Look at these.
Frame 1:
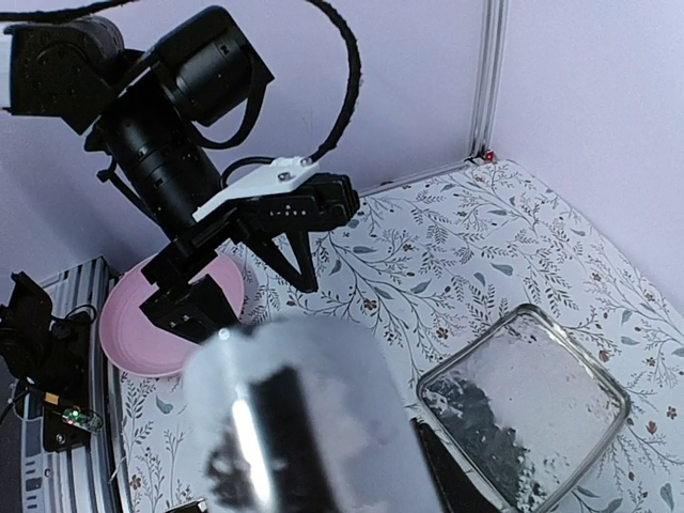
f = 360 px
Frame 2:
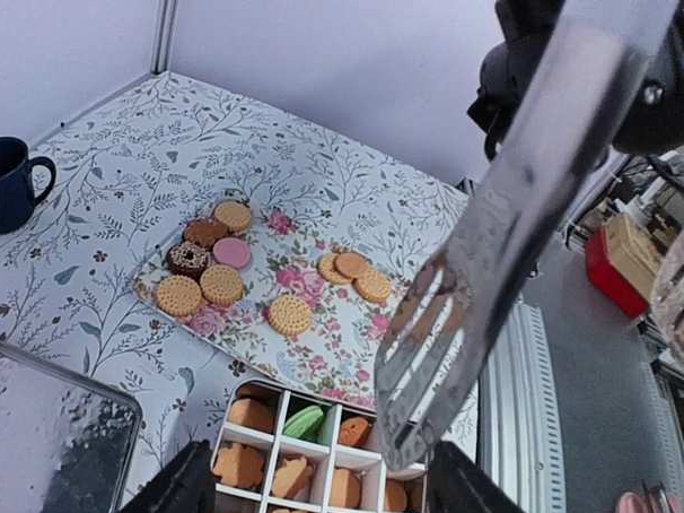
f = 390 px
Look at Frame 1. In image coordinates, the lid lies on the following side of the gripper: right.
